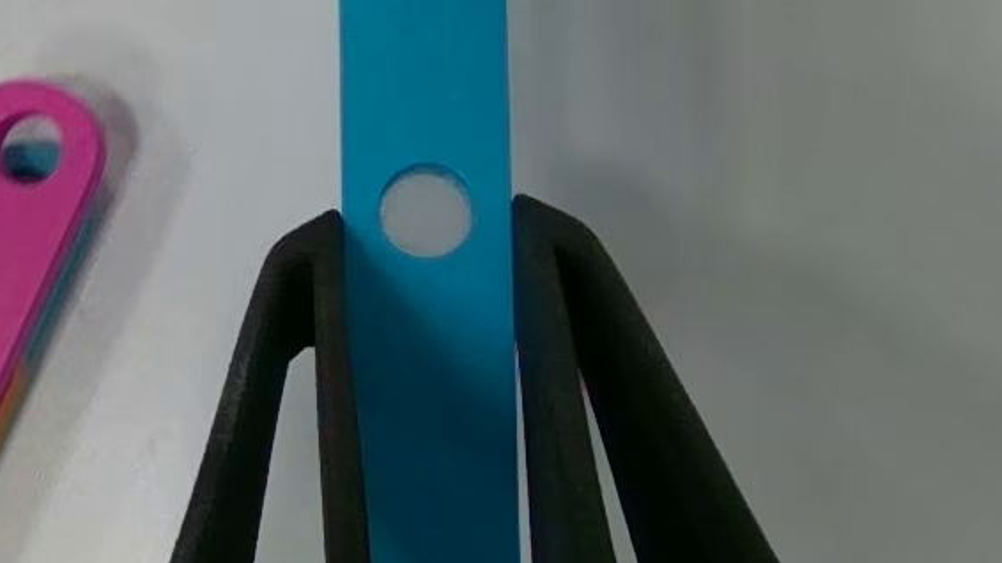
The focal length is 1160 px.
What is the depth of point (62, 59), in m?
0.161
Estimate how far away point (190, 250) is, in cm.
15.8
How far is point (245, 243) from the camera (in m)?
0.157
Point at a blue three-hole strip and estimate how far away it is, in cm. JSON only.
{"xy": [425, 87], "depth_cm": 16.2}
